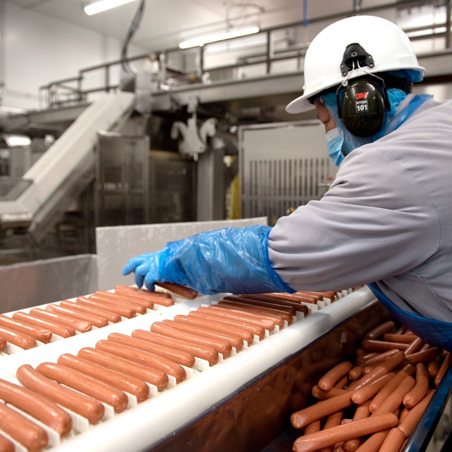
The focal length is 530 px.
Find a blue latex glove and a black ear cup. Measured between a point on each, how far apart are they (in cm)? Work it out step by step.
Blue latex glove: at (213, 263), depth ≈ 106.3 cm
Black ear cup: at (364, 107), depth ≈ 104.7 cm
Offset across the image ≈ 43.4 cm
Depth offset = 106.3 − 104.7 = 1.6 cm
Straight-line distance = √(offset across the image² + depth offset²) = √(43.4² + 1.6²) = 43.4 cm
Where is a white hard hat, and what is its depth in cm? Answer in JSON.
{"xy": [334, 50], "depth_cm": 113.2}
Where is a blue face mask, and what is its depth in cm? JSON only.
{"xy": [335, 145], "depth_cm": 120.1}
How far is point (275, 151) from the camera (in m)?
2.72
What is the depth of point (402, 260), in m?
0.90
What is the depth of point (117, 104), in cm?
408.4
